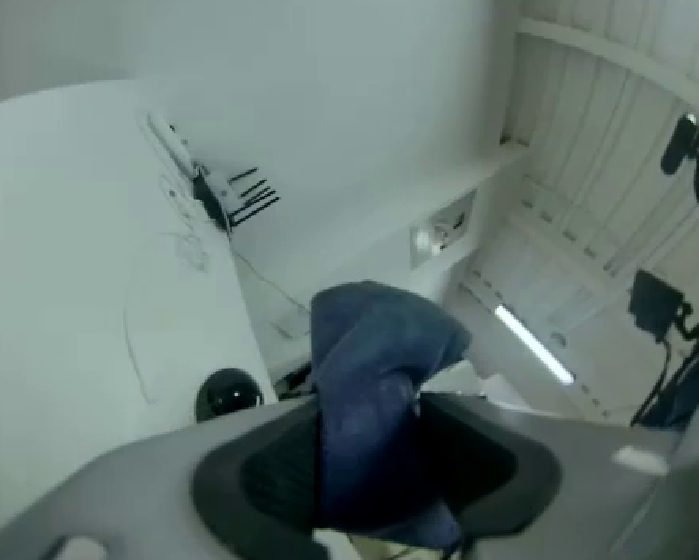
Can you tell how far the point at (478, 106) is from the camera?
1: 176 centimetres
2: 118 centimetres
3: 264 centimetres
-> 2: 118 centimetres
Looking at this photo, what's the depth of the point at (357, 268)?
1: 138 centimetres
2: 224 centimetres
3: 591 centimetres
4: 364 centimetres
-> 1: 138 centimetres
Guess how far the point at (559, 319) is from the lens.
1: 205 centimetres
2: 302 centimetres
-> 1: 205 centimetres
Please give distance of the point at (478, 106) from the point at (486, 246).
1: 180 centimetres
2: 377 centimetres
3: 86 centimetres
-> 1: 180 centimetres
